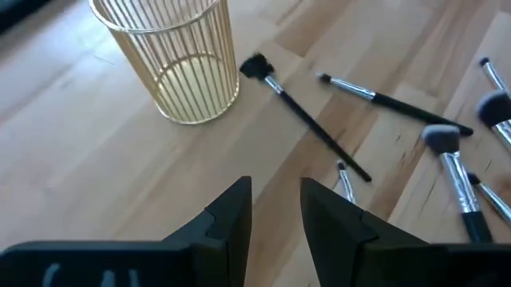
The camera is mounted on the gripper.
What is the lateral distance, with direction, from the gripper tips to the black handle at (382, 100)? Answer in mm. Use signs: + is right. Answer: 98
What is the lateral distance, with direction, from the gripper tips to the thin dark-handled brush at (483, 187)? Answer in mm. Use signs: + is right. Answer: 162
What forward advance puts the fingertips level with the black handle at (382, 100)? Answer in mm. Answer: 128
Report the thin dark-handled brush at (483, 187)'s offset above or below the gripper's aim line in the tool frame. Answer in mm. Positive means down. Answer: 41
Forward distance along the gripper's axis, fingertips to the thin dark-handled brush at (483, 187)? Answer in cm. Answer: 7.7
